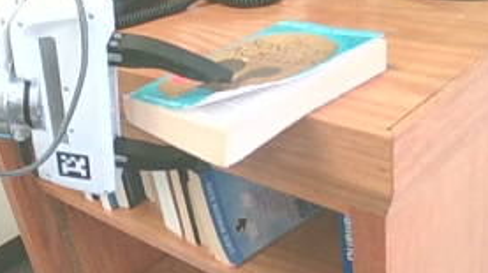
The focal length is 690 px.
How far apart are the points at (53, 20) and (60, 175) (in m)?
0.168
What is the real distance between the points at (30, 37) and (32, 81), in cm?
4.2
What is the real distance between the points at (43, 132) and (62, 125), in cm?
2.0
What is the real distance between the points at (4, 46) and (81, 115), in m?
0.085
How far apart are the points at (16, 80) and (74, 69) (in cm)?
5.5
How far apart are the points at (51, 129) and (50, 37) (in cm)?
9.7
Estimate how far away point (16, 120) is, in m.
0.586
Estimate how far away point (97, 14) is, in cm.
52.2
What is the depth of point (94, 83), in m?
0.563
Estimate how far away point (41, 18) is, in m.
0.521
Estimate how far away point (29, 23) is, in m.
0.526
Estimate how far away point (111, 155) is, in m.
0.622
